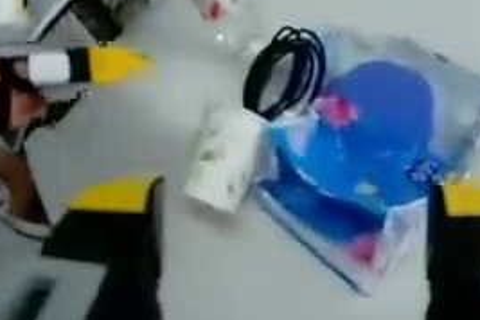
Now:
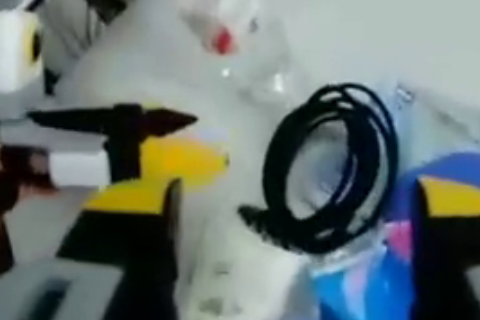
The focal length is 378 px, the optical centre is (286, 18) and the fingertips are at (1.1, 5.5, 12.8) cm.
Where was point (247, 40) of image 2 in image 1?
[232, 8]
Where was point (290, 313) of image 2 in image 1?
[258, 168]
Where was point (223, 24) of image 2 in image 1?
out of view
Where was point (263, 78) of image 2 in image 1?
[244, 43]
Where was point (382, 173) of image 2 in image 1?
[314, 76]
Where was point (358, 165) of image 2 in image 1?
[299, 70]
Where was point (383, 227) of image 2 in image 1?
[316, 102]
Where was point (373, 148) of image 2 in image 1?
[309, 63]
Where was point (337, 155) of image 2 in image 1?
[287, 71]
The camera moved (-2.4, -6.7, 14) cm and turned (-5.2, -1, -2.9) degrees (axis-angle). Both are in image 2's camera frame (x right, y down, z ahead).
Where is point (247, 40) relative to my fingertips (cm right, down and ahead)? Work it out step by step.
In image 1: (232, 8)
Lens distortion: small
Without the rotation = (232, 8) rotated by (5.2, 1, 2.9) degrees = (240, -29)
Shift in y = -29 - 40 = -69 px
Pixels from centre = -29 - 18 = -47 px
Depth = (focal length * move down - pixels from centre * move ahead) / shift = (378 * (-6.7) - (-47) * 14) / (-69) = (-2532.6 - (-658)) / (-69) = -1874.6 / (-69) = 27.2 cm
Right of the camera = (x - centre x) * depth / focal length = (247 - 286) * 27.2 / 378 = -2.8 cm
Down from the camera = (y - centre y) * depth / focal length = (40 - 18) * 27.2 / 378 = 1.6 cm
Offset = (right, down, depth) - fingertips = (-2.8, 1.6, 27.2) - (1.1, 5.5, 12.8) = (-3.9, -3.9, 14.4) cm
Would the fingertips close on that exact spot? no
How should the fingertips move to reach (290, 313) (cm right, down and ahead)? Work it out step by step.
In image 1: (258, 168)
Lens distortion: too large to triangulate
Depth ~ 15.9 cm
Right of the camera ~ 0.2 cm
Down from the camera ~ 16.1 cm
Offset = (right, down, depth) - fingertips = (0.2, 16.1, 15.9) - (1.1, 5.5, 12.8) = (-0.9, 10.6, 3.1) cm
Would the fingertips close on that exact spot? no
